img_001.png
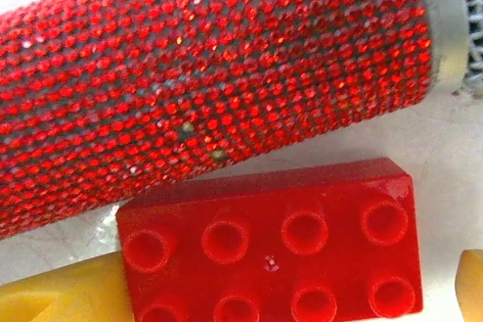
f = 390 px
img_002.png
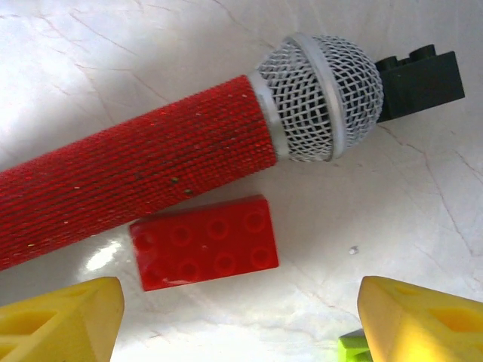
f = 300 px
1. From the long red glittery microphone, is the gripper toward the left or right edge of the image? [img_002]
right
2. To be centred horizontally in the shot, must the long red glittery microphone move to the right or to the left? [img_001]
left
